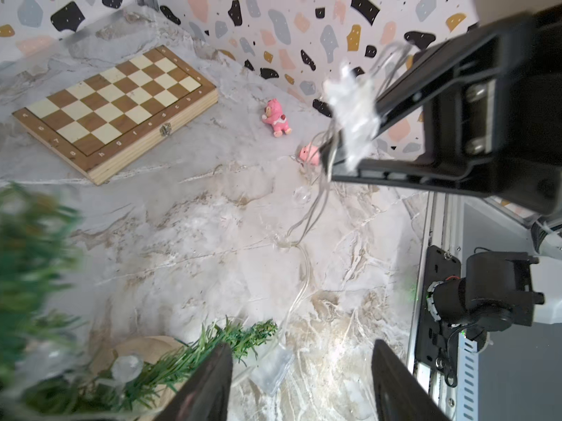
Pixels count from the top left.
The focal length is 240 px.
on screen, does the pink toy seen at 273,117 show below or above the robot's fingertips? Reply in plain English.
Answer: The pink toy seen at 273,117 appears above the robot's fingertips in the image.
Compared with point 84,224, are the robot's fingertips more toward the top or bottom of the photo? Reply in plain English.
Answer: The robot's fingertips are nearer the bottom of the photo than point 84,224.
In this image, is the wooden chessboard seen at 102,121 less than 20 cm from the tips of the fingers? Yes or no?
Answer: no
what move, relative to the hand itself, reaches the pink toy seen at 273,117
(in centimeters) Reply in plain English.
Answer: 5.6 cm to the left, 4.7 cm up and 41.3 cm forward in the hand's frame.
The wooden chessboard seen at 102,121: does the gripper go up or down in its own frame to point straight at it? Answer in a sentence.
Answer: In the end effector's frame, pointing straight at the wooden chessboard seen at 102,121 requires the gripper to move up.
